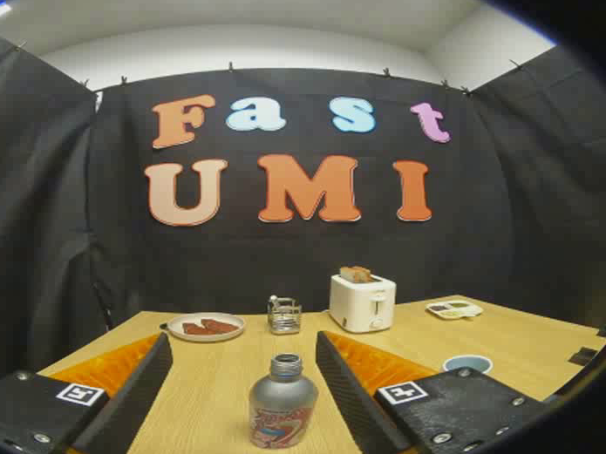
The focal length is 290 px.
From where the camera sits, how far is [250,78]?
2.943 feet

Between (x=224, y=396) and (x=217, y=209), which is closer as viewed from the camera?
(x=224, y=396)

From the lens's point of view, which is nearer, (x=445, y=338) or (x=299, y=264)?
(x=445, y=338)

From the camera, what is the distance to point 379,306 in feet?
2.153

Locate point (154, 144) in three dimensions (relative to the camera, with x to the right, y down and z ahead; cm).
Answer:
(-49.0, -33.7, 84.4)

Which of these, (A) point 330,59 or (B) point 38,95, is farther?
(A) point 330,59

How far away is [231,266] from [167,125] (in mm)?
598

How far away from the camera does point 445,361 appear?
465 mm

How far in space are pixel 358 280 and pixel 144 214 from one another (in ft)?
2.319

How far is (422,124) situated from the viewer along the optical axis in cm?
98.5

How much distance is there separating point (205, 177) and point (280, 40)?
962 millimetres

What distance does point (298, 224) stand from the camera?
2.945ft

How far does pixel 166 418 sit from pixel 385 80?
4.328 ft

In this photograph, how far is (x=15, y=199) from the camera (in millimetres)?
492

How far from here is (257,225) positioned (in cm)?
88.0

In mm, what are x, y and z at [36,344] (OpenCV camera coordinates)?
(-780, 419, 502)

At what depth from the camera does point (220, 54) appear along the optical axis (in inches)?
41.95

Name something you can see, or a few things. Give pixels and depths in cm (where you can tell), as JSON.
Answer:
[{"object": "white toaster", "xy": [364, 303], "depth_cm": 65.1}, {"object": "round blue-rimmed coaster", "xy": [469, 362]}, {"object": "bottle", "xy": [282, 403], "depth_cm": 22.5}, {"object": "round plate", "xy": [205, 326]}, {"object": "small clear glass cup", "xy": [284, 315]}]
